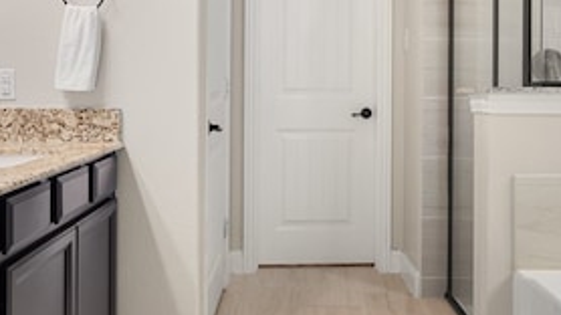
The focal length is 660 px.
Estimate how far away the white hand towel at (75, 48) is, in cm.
229.5
